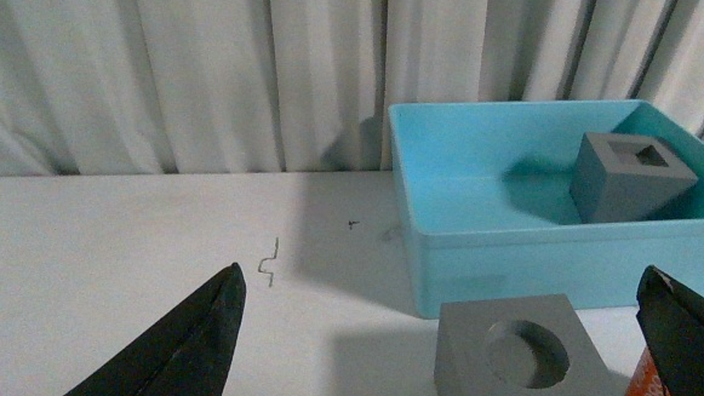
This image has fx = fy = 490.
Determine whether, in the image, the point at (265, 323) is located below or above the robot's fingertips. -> In the image, the point at (265, 323) is below the robot's fingertips.
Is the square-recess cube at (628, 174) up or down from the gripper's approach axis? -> Shift down.
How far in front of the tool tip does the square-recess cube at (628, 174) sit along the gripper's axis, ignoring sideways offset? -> 12.8 in more.
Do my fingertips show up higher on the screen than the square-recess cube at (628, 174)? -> No.
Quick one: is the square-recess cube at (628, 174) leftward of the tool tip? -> no
